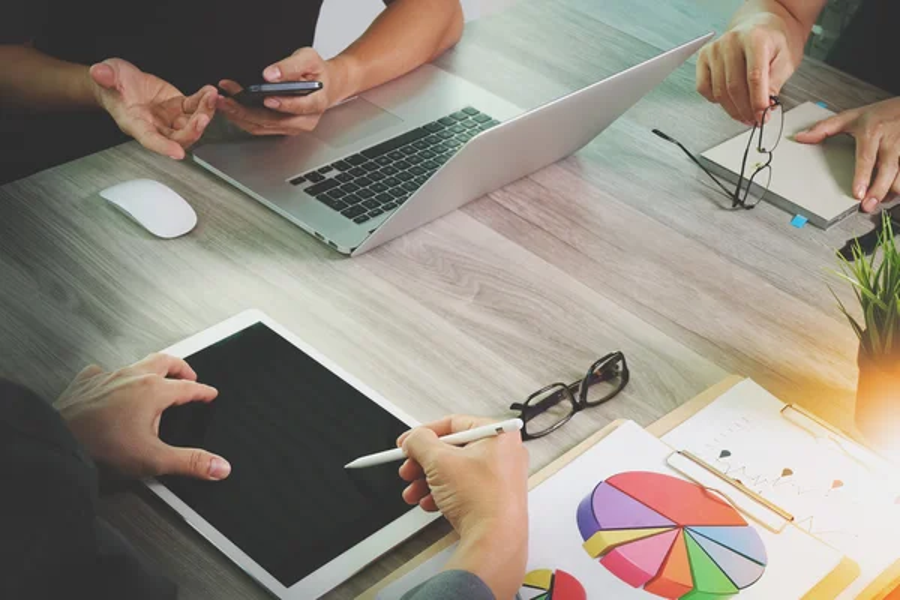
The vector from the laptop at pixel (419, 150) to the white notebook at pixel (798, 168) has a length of 38 cm.
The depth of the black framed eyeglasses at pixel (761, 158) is 148 cm.
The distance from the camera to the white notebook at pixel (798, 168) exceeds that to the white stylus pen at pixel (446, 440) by 37 cm.
